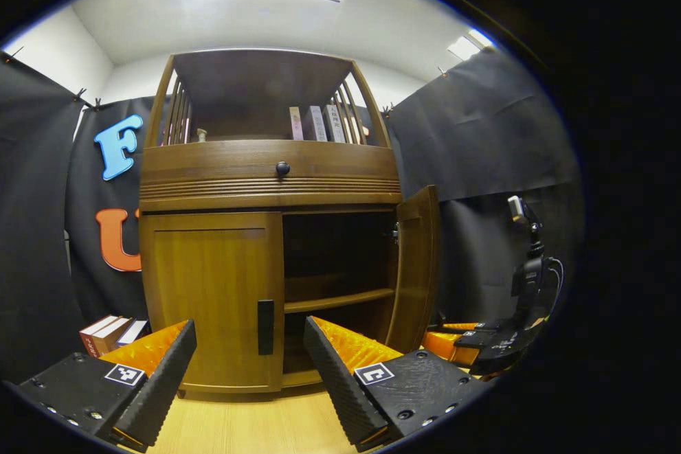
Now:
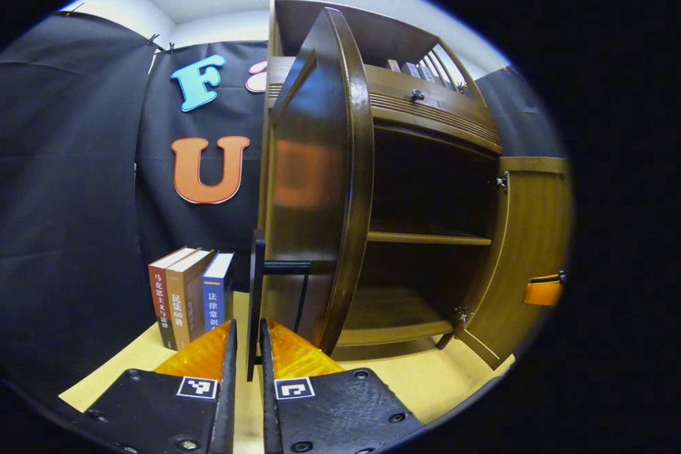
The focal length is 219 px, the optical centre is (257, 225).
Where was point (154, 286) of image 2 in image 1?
[88, 347]
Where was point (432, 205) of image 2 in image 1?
[341, 255]
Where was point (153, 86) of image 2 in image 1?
[79, 151]
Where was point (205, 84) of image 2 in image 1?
[123, 149]
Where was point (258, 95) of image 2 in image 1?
hidden
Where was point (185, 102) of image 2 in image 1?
[105, 170]
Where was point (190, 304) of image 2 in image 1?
hidden
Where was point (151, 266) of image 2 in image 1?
[81, 333]
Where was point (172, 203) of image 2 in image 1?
[102, 271]
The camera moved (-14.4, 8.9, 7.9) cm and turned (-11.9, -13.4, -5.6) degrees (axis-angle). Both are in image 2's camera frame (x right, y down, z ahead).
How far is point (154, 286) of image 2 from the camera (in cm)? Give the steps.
In image 1: (88, 347)
Lens distortion: too large to triangulate
Depth ≈ 40.7 cm
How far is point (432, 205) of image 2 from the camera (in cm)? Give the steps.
In image 1: (341, 255)
Lens distortion: too large to triangulate
Depth ≈ 56.5 cm
